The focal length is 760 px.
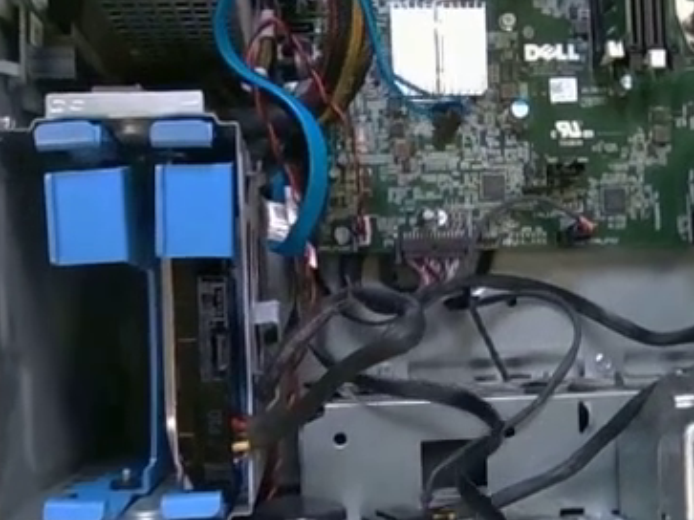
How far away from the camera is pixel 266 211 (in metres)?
0.289

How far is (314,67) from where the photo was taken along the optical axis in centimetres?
30.4

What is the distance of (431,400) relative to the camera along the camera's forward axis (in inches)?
10.60

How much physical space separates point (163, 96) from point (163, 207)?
3.2 cm

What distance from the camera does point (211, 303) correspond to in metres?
0.216

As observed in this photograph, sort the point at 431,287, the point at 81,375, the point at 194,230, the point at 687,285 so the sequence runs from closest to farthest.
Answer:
the point at 194,230, the point at 81,375, the point at 431,287, the point at 687,285

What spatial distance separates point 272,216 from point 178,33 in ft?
0.266

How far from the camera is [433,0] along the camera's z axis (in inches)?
14.34

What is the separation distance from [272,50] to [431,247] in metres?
0.111

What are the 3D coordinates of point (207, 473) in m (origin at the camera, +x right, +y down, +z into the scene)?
(-0.040, 0.061, 0.212)

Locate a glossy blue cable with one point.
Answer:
(303, 106)

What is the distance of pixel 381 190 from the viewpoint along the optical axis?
1.168 ft

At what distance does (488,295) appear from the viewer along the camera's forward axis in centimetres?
36.3

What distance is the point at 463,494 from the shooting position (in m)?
0.255

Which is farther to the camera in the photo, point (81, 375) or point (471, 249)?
point (471, 249)

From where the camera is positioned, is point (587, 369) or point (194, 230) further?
point (587, 369)

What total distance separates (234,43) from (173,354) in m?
0.123

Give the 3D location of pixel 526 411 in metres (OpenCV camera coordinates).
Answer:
(0.064, 0.054, 0.268)
